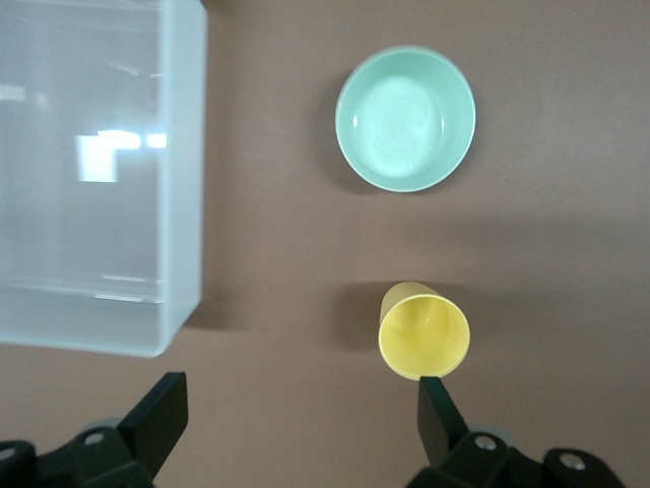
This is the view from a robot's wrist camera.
<question>From where this photo was taken, how far away is the bowl in cm?</question>
<answer>From the viewpoint of this photo, the bowl is 37.5 centimetres away.</answer>
<question>The bowl: how wide in cm?</question>
<answer>In reality, the bowl is 12.1 centimetres wide.</answer>
<question>Not the pixel distance, the real one: how far is the cup seen at x=423, y=325 from the bowl seen at x=404, y=107 in cm?</question>
<answer>A straight line from the cup seen at x=423, y=325 to the bowl seen at x=404, y=107 would be 21.8 centimetres long.</answer>
